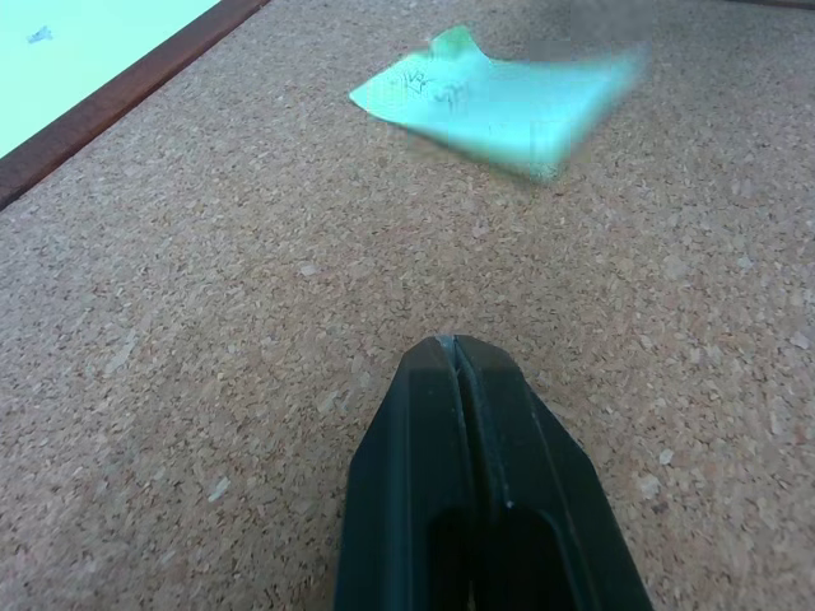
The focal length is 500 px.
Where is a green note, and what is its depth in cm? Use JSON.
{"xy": [496, 101], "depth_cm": 15.7}
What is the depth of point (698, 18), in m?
0.181
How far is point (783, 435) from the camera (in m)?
0.091
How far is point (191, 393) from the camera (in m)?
0.103
